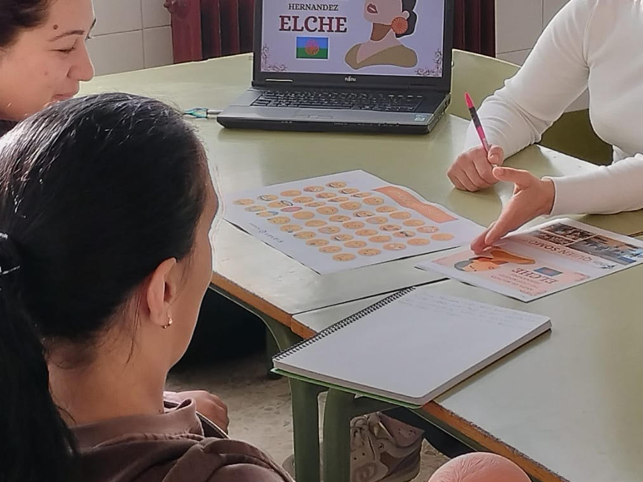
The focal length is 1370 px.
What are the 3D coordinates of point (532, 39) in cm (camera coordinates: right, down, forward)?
(77, -74, 495)

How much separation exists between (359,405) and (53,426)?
95 cm

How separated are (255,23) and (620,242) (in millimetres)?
1147

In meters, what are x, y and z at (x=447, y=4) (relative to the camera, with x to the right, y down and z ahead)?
(0.27, -0.50, 2.87)

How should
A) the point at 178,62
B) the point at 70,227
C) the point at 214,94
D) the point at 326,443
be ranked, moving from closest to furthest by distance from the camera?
the point at 70,227, the point at 326,443, the point at 214,94, the point at 178,62

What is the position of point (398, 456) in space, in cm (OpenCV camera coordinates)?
(14, 40, 253)

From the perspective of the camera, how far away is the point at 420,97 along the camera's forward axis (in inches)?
113

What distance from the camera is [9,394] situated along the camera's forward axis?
999mm

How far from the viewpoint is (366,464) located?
8.23 ft

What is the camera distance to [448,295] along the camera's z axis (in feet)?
6.43

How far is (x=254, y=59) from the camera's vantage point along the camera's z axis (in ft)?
9.83

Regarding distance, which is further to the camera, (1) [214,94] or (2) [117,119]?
(1) [214,94]

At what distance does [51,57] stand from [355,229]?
55cm

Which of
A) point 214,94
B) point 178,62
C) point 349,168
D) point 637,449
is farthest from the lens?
point 178,62

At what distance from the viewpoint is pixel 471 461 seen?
1389 mm

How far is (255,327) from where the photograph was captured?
3524mm

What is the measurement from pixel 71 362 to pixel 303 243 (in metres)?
1.10

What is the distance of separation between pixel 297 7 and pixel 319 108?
27 centimetres

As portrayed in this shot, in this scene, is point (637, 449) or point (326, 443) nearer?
point (637, 449)

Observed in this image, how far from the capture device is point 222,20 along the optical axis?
425 cm

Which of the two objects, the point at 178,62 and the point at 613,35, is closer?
the point at 613,35

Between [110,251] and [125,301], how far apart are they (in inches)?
1.9

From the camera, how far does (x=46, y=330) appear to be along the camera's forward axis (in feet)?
3.55
